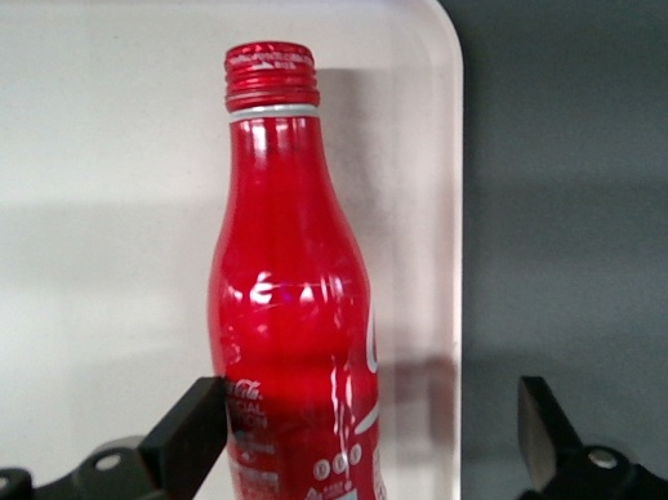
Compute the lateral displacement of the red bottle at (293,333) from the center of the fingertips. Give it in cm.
1.8 cm to the left
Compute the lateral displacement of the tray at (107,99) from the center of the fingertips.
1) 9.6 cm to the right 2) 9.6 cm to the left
2)
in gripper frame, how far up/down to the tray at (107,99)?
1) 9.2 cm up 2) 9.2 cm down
1)
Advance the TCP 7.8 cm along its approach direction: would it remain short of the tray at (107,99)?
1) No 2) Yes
1)
